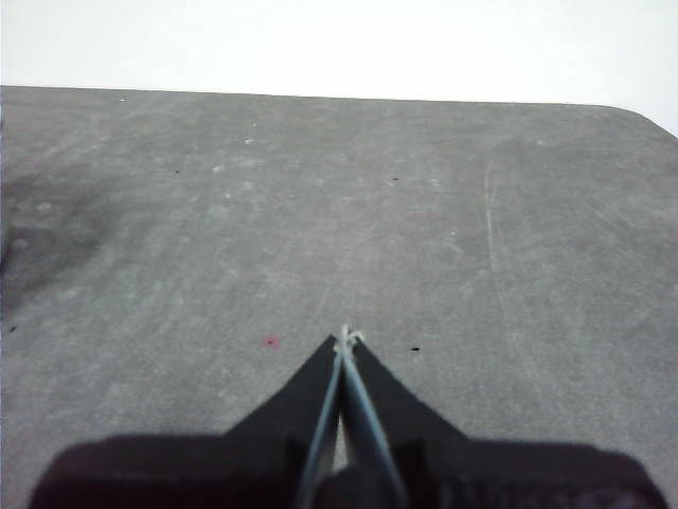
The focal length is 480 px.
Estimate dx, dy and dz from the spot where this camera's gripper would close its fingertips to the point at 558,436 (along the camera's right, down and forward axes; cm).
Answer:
(10.8, 6.7, 11.0)

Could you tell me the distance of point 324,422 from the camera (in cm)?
9.3

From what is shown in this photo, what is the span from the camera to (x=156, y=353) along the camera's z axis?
0.923ft

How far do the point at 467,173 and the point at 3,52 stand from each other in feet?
2.295

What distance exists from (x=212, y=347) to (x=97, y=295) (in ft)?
0.322

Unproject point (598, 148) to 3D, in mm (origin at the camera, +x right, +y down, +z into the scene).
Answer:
(303, -126, 581)

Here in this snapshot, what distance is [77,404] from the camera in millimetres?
250

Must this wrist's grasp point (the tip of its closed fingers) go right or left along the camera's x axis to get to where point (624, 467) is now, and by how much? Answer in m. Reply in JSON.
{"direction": "right", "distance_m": 0.032}

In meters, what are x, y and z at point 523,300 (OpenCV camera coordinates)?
(0.123, 0.033, 0.334)

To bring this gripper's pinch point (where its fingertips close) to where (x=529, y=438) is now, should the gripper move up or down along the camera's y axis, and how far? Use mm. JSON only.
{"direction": "down", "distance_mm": 68}

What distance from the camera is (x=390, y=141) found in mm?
585

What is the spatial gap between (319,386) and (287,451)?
40 mm

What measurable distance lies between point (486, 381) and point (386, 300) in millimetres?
87

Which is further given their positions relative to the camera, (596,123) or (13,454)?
(596,123)

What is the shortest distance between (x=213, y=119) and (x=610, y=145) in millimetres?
503

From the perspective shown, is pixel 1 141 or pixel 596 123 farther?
pixel 596 123

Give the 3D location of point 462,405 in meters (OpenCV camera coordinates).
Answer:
(0.062, 0.082, 0.258)

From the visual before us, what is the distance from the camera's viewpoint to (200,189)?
46.0cm

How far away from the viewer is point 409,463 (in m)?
0.065

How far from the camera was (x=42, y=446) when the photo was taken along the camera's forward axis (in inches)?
9.00

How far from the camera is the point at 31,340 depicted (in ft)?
0.941

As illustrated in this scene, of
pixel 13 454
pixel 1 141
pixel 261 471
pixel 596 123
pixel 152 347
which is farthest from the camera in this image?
pixel 596 123

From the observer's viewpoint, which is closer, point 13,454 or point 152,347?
point 13,454

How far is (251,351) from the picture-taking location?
0.938 ft

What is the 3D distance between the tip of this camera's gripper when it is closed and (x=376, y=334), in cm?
17.0

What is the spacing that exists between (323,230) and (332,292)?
0.275ft

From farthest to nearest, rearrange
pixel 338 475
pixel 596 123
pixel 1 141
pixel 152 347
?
pixel 596 123
pixel 1 141
pixel 152 347
pixel 338 475
